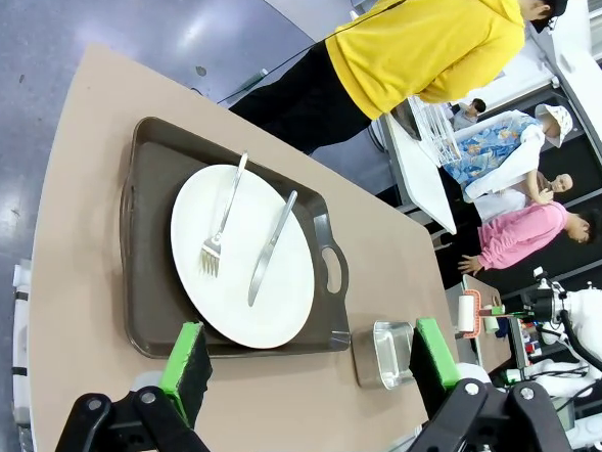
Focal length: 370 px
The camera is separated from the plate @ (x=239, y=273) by forty-eight centimetres.
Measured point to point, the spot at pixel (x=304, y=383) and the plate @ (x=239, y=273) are nineteen centimetres apart.
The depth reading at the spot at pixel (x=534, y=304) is eighty-three centimetres.
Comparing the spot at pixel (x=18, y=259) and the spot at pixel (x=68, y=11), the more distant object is the spot at pixel (x=68, y=11).
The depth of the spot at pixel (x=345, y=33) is one hundred one centimetres.
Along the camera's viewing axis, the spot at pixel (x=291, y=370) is fifty centimetres out.
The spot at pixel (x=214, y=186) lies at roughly forty-eight centimetres from the camera.
